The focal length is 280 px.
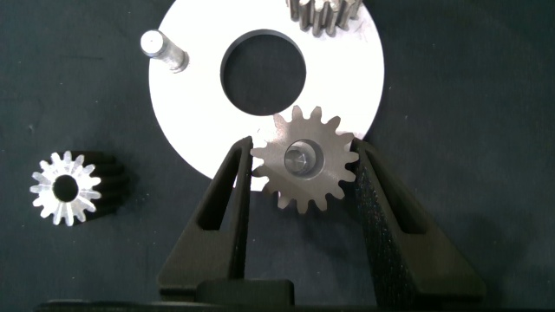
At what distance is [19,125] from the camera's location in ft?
0.595

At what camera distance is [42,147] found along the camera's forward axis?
18.0 centimetres

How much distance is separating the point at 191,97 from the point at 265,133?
0.081 m

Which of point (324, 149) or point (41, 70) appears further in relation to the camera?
point (41, 70)

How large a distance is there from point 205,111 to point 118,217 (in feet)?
0.289

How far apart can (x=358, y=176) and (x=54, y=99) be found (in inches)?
7.64

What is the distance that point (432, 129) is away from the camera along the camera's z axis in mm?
163

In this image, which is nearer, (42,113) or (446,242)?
(446,242)

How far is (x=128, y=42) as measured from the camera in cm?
17.6

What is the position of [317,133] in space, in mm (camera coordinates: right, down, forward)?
(15, -8, 105)

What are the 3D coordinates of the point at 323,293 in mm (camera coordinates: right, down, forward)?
(28, 83, 168)

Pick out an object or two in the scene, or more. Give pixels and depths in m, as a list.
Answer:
- white disc (348, 60): 0.156 m
- dark mat (70, 95): 0.179 m

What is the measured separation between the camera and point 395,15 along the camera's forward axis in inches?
6.44

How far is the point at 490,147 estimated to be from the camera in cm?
16.1

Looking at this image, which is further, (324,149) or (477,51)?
(477,51)

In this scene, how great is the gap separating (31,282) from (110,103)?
0.418 ft

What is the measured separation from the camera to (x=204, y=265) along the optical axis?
0.067 metres

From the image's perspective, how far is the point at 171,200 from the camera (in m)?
0.174
